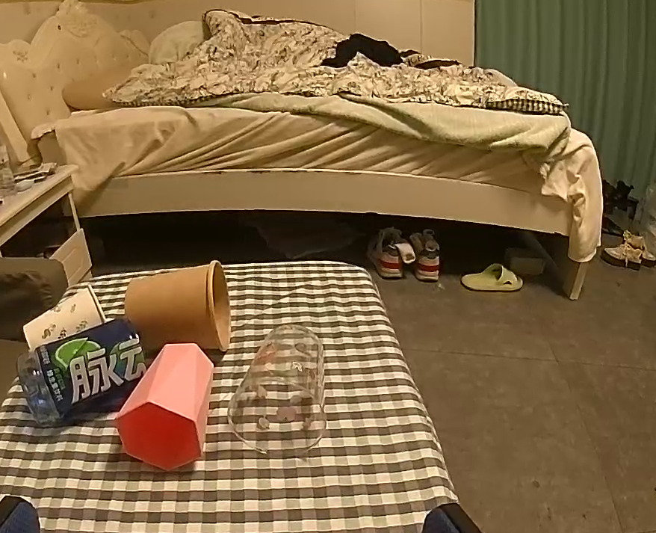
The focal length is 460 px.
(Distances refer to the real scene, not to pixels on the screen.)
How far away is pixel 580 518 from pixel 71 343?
102.9 centimetres

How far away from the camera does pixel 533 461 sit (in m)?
0.942

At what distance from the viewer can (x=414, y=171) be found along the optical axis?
4.658 ft

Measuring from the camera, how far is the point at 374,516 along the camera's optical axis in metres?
0.285

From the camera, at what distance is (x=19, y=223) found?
3.396 feet

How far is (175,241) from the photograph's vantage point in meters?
1.762

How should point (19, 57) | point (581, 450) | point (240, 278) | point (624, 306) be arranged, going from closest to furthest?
point (240, 278) < point (581, 450) < point (19, 57) < point (624, 306)

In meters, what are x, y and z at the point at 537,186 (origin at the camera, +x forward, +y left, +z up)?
(1.416, -0.702, 0.293)

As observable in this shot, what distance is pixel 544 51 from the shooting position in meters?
2.576

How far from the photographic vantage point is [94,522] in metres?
0.256

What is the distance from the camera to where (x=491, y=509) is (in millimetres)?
828

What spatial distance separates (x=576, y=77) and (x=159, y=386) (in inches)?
129.42

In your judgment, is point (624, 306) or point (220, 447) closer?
point (220, 447)

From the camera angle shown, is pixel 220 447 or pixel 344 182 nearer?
pixel 220 447

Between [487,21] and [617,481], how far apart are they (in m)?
2.648

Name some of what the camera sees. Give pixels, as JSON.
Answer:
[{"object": "glass cup", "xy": [282, 392]}]

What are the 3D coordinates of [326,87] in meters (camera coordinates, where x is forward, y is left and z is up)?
(1.432, -0.019, 0.588)

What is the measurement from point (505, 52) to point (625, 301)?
1.767 metres
